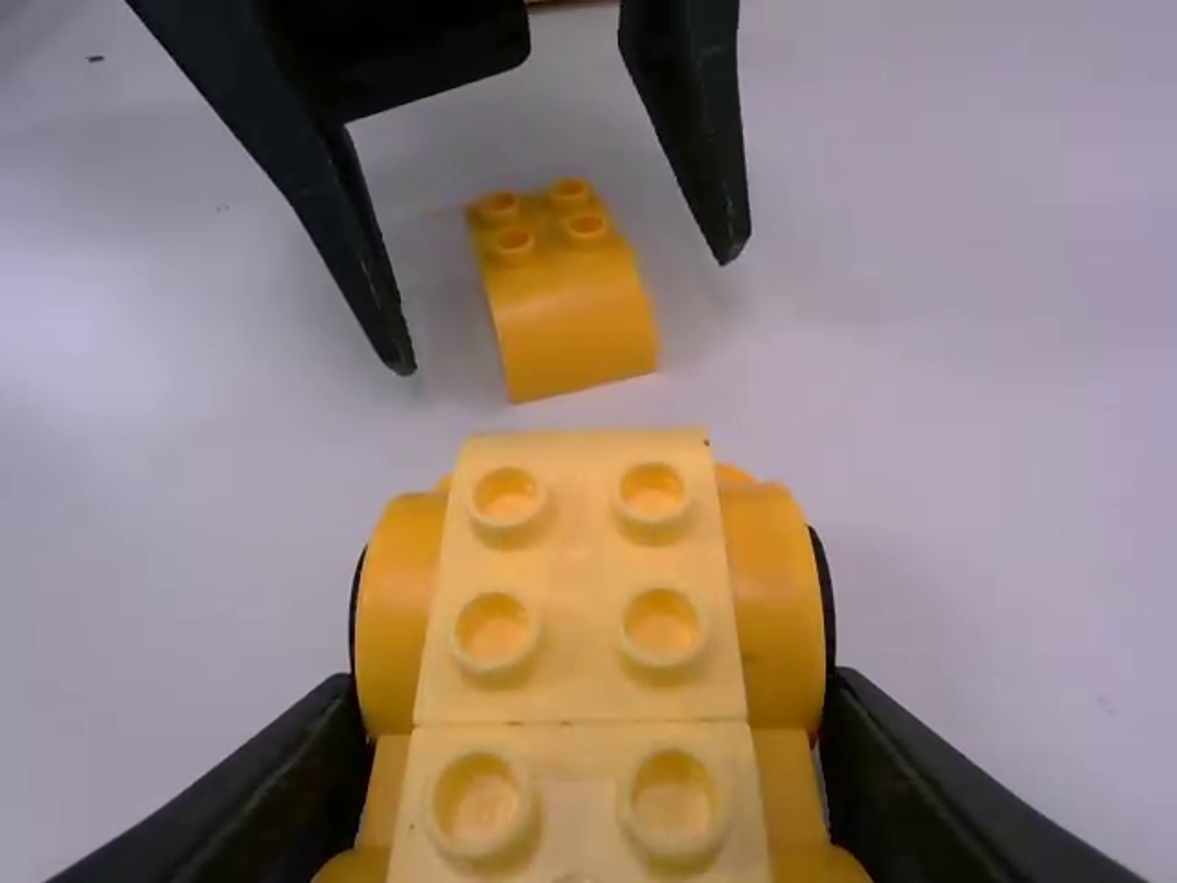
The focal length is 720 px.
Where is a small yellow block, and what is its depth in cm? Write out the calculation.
Position in the image: (572, 332)
Endpoints: (488, 303), (637, 268)
Size in the image = sqrt((637 - 488)**2 + (303 - 268)**2) = 153 px
Real size ~ 3.2 cm
Depth = focal length * real size / size in the image = 720 * 3.2 / 153 = 15.1 cm
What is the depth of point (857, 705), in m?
0.08
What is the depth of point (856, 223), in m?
0.19
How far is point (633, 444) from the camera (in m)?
0.09
